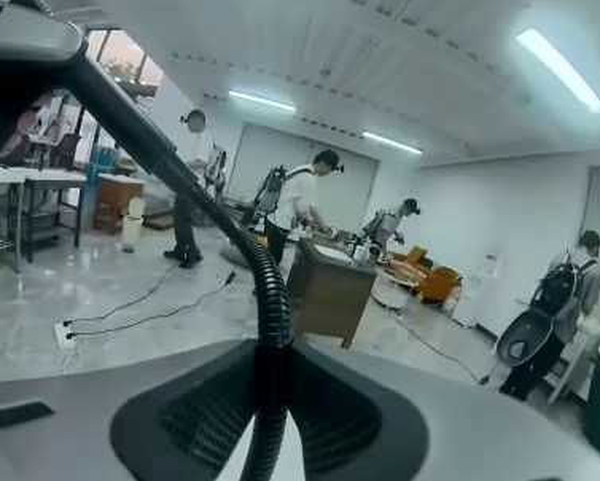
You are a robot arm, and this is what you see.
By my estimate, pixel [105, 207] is 2.71 m from the camera.
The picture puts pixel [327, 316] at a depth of 1.72 m.
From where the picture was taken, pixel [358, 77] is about 2.83 m away.
